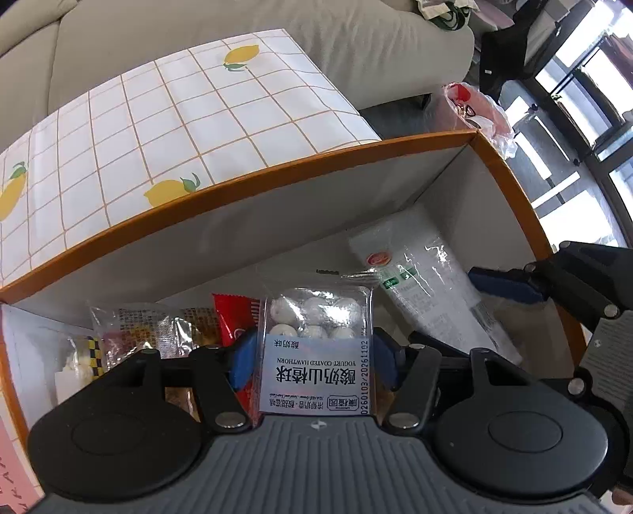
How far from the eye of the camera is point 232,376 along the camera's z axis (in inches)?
3.67

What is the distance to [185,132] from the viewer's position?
0.783 feet

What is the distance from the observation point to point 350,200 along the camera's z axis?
179 mm

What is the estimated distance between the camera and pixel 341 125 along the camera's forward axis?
274mm

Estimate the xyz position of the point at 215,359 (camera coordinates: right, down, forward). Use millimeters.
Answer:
(-34, 31, 90)

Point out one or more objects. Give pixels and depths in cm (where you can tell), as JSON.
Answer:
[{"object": "clear printed bag", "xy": [141, 327]}, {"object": "orange-rimmed box", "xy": [237, 190], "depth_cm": 11.4}, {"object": "red packet", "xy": [234, 316], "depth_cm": 15.5}]

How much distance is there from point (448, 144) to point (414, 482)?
6.70 inches

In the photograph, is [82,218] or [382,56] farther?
[382,56]

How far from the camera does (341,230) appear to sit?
0.741ft

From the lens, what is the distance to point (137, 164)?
21.9cm

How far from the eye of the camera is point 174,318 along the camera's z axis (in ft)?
0.475

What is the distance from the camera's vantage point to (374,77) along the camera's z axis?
52.7 cm

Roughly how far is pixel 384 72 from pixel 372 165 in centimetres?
54.0

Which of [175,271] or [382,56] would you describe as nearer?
[175,271]

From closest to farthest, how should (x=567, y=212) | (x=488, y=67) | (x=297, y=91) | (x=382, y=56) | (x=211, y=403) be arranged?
(x=211, y=403) → (x=297, y=91) → (x=382, y=56) → (x=488, y=67) → (x=567, y=212)

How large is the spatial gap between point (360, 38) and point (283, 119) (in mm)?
358

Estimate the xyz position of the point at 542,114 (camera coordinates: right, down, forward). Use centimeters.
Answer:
(134.0, -89.9, 120.6)

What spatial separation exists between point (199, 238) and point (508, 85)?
6.521ft
